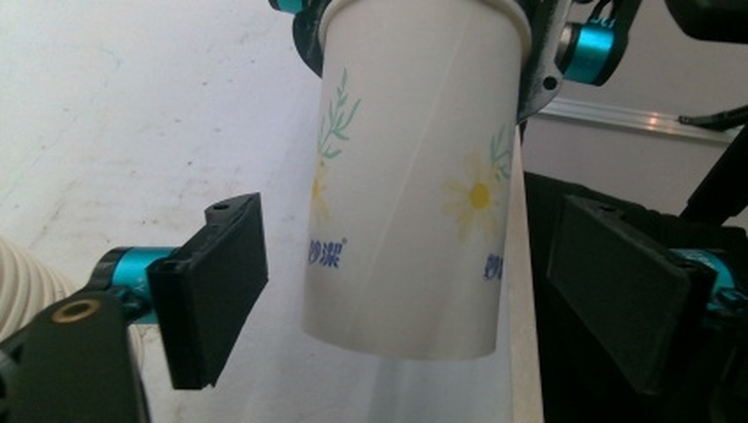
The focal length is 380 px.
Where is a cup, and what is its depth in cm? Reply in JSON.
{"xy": [424, 57], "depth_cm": 8.8}
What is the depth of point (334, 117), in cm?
9.6
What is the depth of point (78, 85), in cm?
29.6
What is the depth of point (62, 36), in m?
0.34
